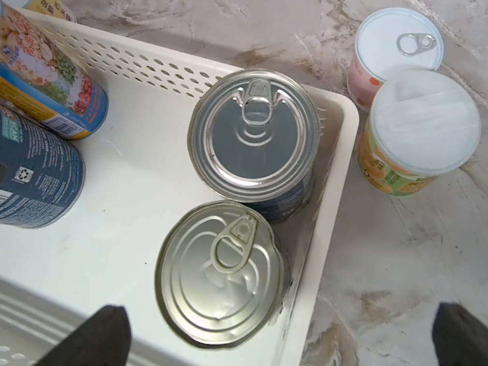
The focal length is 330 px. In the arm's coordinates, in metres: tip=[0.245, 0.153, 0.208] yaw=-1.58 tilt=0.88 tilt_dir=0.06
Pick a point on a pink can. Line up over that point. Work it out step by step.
Pink can: at (398, 49)
Spot straight below the gripper: (302, 304)
Offset right in the picture ≈ 0.085 m
Offset up in the picture ≈ 0.187 m
Picture right, in the arm's axes = (cos(yaw), sin(yaw)) = (cos(-1.58), sin(-1.58)) = (-0.009, -1.000)
Picture up, in the arm's axes = (-sin(yaw), cos(yaw)) = (1.000, -0.009)
Move = offset right · picture right + offset up · picture up = 0.085 · (-0.009, -1.000) + 0.187 · (1.000, -0.009) = (0.186, -0.087) m
Target = tip + move = (0.245, 0.153) + (0.186, -0.087) = (0.431, 0.066) m
Distance to move = √(0.186² + (-0.087)²) = 0.205 m
Already lined up (within 0.02 m)? 0.205 ≥ 0.02, so no
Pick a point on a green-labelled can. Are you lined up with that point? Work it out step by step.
Green-labelled can: at (424, 129)
Spot straight below the gripper: (302, 304)
Offset right in the picture ≈ 0.087 m
Offset up in the picture ≈ 0.104 m
Picture right, in the arm's axes = (cos(yaw), sin(yaw)) = (cos(-1.58), sin(-1.58)) = (-0.009, -1.000)
Picture up, in the arm's axes = (-sin(yaw), cos(yaw)) = (1.000, -0.009)
Move = offset right · picture right + offset up · picture up = 0.087 · (-0.009, -1.000) + 0.104 · (1.000, -0.009) = (0.103, -0.088) m
Target = tip + move = (0.245, 0.153) + (0.103, -0.088) = (0.348, 0.065) m
Distance to move = √(0.103² + (-0.088)²) = 0.135 m
Lined up (within 0.02 m)? 0.135 ≥ 0.02, so no
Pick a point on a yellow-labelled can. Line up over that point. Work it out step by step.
Yellow-labelled can: at (27, 74)
Spot straight below the gripper: (302, 304)
Offset right in the picture ≈ -0.211 m
Offset up in the picture ≈ 0.149 m
Picture right, in the arm's axes = (cos(yaw), sin(yaw)) = (cos(-1.58), sin(-1.58)) = (-0.009, -1.000)
Picture up, in the arm's axes = (-sin(yaw), cos(yaw)) = (1.000, -0.009)
Move = offset right · picture right + offset up · picture up = -0.211 · (-0.009, -1.000) + 0.149 · (1.000, -0.009) = (0.151, 0.210) m
Target = tip + move = (0.245, 0.153) + (0.151, 0.210) = (0.396, 0.363) m
Distance to move = √(0.151² + 0.210²) = 0.259 m
Already lined up (within 0.02 m)? 0.259 ≥ 0.02, so no
